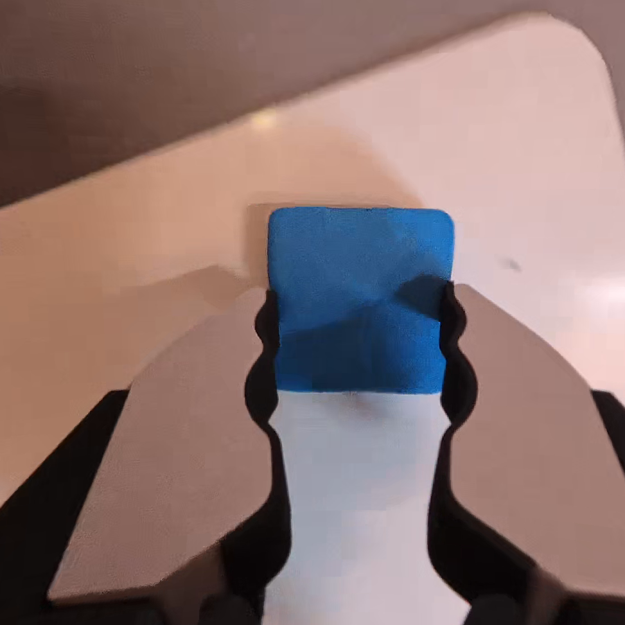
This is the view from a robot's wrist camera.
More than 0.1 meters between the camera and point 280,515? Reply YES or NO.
NO.
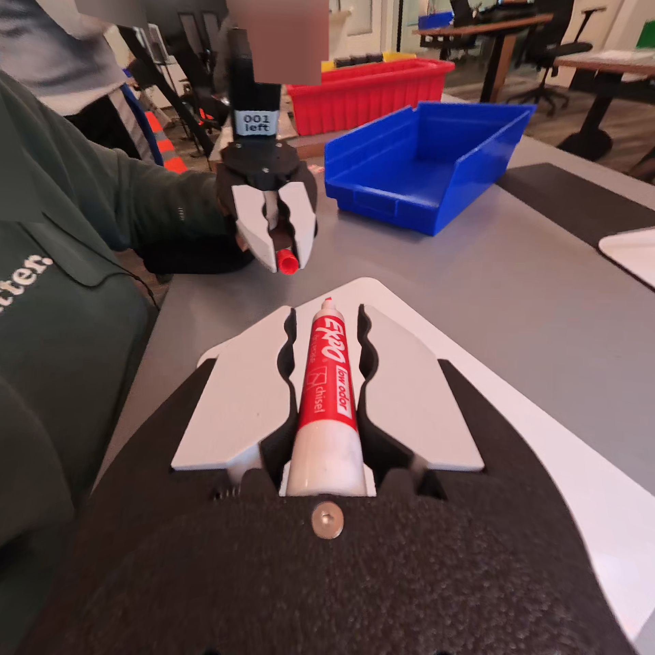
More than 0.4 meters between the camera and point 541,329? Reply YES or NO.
NO.
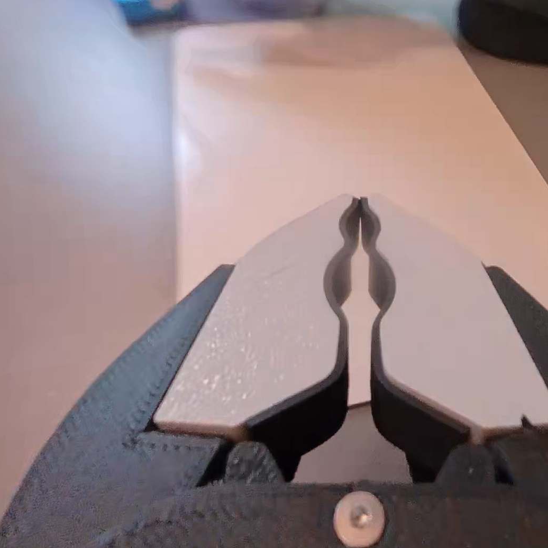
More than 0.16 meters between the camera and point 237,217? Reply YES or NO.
YES.
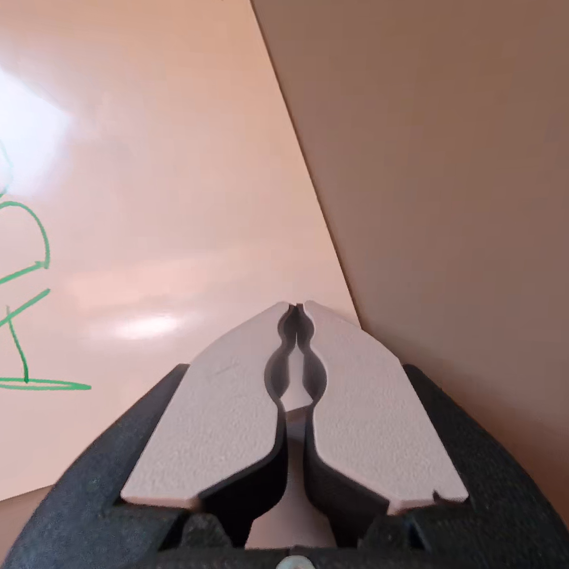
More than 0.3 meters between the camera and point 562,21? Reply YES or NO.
NO.
